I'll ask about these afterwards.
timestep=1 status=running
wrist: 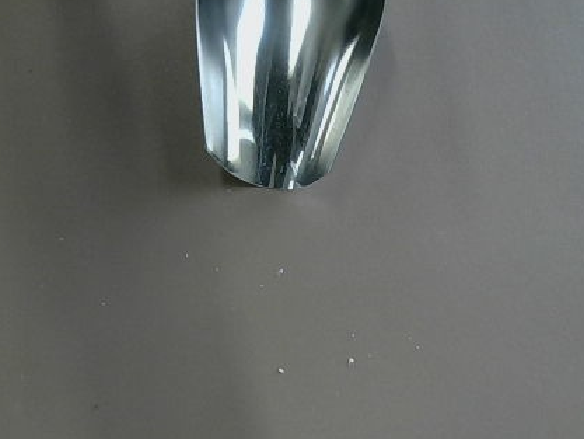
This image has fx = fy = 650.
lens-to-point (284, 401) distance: 14.2 in
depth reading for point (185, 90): 14.7 in
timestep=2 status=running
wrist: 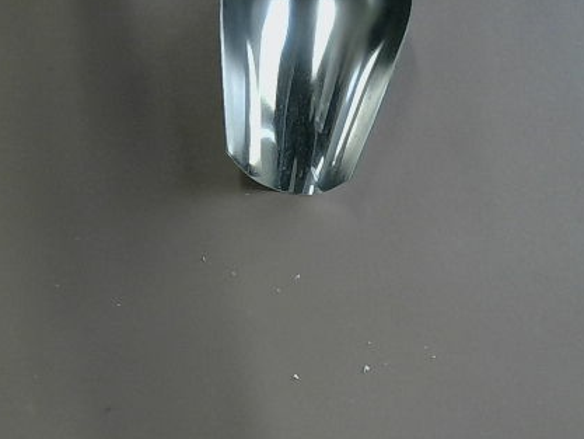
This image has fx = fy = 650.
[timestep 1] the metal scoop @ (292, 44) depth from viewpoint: 13.4 in
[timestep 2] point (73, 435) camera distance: 14.4 in
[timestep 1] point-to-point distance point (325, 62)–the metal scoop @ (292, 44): 0.8 in
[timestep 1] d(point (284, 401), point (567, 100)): 9.1 in
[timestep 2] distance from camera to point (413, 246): 14.1 in
